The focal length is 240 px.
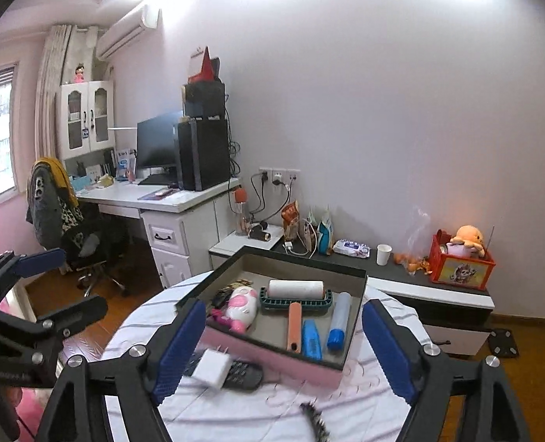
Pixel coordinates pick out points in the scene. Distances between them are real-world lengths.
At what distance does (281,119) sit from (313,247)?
27.42 inches

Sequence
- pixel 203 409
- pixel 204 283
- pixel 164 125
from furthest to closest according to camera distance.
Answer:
1. pixel 164 125
2. pixel 204 283
3. pixel 203 409

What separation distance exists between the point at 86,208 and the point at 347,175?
72.75 inches

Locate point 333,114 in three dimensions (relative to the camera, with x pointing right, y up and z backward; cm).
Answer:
(29.5, 53.0, -107.7)

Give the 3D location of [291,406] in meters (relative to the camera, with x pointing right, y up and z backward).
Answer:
(0.022, -0.235, -0.239)

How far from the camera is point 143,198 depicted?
1.152m

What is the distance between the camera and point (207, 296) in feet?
1.397

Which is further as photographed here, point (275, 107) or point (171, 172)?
point (171, 172)

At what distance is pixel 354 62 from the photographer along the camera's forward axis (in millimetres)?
934

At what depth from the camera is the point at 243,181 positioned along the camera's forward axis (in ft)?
4.676

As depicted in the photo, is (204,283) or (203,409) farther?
(204,283)

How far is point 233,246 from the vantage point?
123.9cm

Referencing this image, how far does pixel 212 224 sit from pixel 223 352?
3.125 feet

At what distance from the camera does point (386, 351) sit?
0.252 ft

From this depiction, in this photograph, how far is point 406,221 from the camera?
1.078 meters

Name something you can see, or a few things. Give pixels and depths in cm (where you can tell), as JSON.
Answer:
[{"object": "white charger", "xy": [211, 367], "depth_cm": 26.7}, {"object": "pink box", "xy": [271, 352], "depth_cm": 28.1}, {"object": "black remote", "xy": [244, 374], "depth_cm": 27.8}, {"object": "pink-white bottle", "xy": [242, 304], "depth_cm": 37.6}, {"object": "red toy box", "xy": [462, 268], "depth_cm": 82.6}, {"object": "office chair", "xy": [72, 241]}]

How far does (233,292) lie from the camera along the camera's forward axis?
41.6 centimetres

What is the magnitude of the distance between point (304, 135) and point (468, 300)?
44.61 inches
